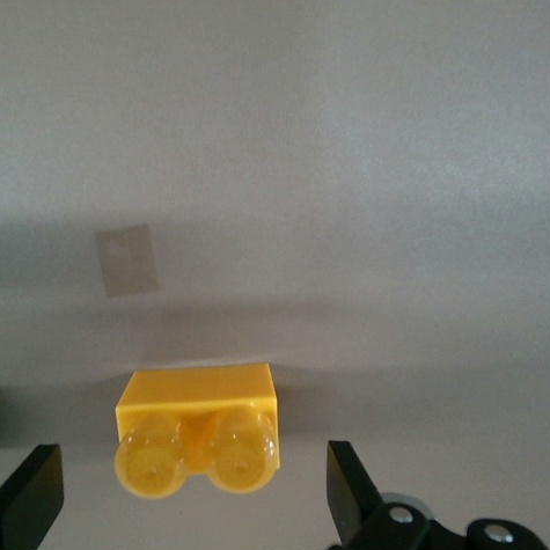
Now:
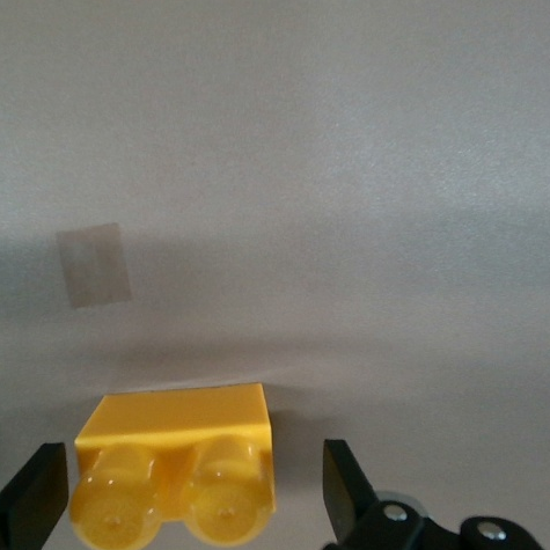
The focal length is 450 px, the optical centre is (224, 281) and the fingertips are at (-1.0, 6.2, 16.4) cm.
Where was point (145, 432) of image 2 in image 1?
[172, 402]
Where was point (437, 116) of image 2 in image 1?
[432, 114]
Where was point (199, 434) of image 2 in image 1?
[217, 404]
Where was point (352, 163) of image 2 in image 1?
[352, 158]
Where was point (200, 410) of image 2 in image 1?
[217, 385]
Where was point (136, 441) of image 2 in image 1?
[165, 409]
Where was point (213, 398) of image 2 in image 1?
[228, 375]
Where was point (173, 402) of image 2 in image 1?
[193, 377]
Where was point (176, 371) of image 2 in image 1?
[196, 351]
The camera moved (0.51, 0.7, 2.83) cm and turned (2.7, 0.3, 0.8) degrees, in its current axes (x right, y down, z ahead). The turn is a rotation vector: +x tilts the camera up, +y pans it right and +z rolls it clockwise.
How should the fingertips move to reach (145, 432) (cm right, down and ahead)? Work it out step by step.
Same point in image 1: (172, 402)
Lens distortion: small
Without the rotation = (172, 402) rotated by (-2.7, -0.3, -0.8) degrees = (171, 426)
Shift in x = 171 - 145 = 26 px
Pixels from centre = 171 - 224 = -53 px
Depth = (focal length · move right - pixels from centre · move ahead) / shift = (450 · 0.51 - (-53) · 2.83) / 26 = (229.5 - (-149.99)) / 26 = 379.49 / 26 = 14.6 cm
Right of the camera = (x - centre x) · depth / focal length = (145 - 224) · 14.6 / 450 = -2.6 cm
Down from the camera = (y - centre y) · depth / focal length = (432 - 281) · 14.6 / 450 = 4.9 cm
Offset = (right, down, depth) - fingertips = (-2.6, 4.9, 14.6) - (-1.0, 6.2, 16.4) = (-1.6, -1.3, -1.8) cm
Would closing now pinch that exact spot? maybe
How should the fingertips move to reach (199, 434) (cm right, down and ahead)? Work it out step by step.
Same point in image 1: (217, 404)
Lens distortion: small
Without the rotation = (217, 404) rotated by (-2.7, -0.3, -0.8) degrees = (216, 427)
Shift in x = 216 - 199 = 17 px
Pixels from centre = 216 - 224 = -8 px
Depth = (focal length · move right - pixels from centre · move ahead) / shift = (450 · 0.51 - (-8) · 2.83) / 17 = (229.5 - (-22.64)) / 17 = 252.14 / 17 = 14.8 cm
Right of the camera = (x - centre x) · depth / focal length = (199 - 224) · 14.8 / 450 = -0.8 cm
Down from the camera = (y - centre y) · depth / focal length = (434 - 281) · 14.8 / 450 = 5.0 cm
Offset = (right, down, depth) - fingertips = (-0.8, 5.0, 14.8) - (-1.0, 6.2, 16.4) = (0.2, -1.2, -1.6) cm
Would closing now pinch that exact spot? maybe
